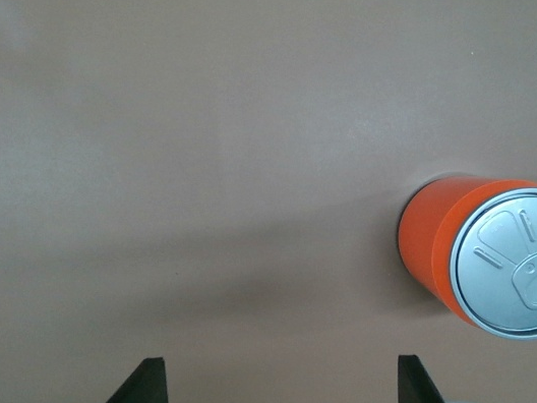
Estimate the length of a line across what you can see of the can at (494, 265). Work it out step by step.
Physical size: about 16.7 cm
Edges: (469, 323), (532, 181)
Size in the image = sqrt((532 - 469)^2 + (323 - 181)^2) = 155 px
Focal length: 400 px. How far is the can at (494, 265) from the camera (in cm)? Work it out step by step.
Depth = focal length * physical size / size in the image = 400 * 16.7 / 155 = 43.1 cm
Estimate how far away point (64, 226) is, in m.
0.61
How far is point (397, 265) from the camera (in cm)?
62.7
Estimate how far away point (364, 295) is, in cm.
63.3
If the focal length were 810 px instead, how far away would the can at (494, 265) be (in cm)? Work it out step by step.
Depth = focal length * physical size / size in the image = 810 * 16.7 / 155 = 87.3 cm
